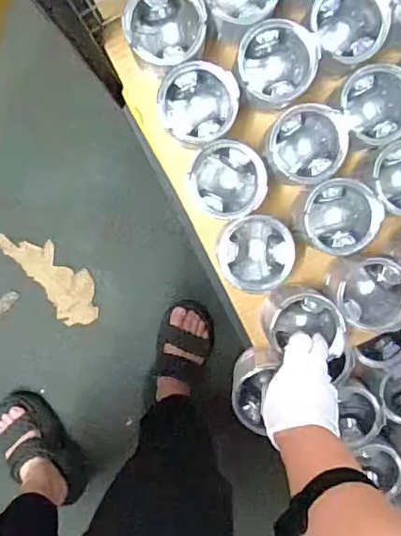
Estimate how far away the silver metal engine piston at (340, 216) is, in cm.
60.5
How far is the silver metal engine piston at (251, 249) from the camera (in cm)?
60.3
